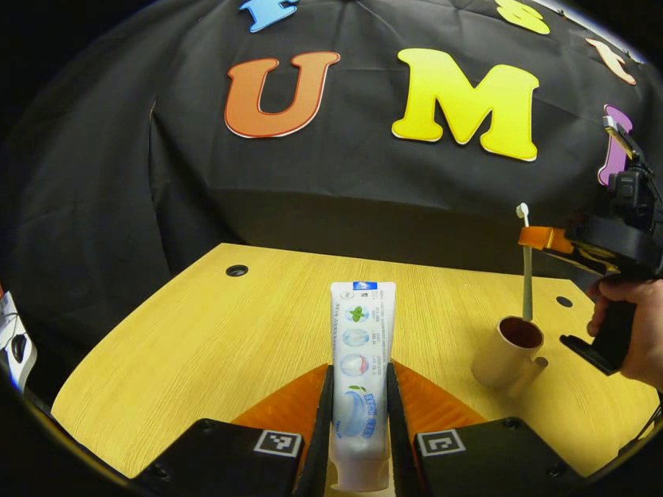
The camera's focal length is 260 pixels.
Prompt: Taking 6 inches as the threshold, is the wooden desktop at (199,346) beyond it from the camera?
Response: yes

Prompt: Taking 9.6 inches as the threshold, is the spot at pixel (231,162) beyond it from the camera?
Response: yes

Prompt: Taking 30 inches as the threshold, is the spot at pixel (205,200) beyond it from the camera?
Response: no

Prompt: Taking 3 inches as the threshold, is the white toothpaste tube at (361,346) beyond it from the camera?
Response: yes

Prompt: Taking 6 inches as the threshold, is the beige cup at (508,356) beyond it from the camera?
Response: yes

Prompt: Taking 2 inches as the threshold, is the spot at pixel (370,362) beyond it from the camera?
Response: yes

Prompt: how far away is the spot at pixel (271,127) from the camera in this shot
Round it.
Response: approx. 20 inches

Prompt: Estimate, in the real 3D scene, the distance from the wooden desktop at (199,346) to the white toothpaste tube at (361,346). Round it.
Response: approx. 12 inches

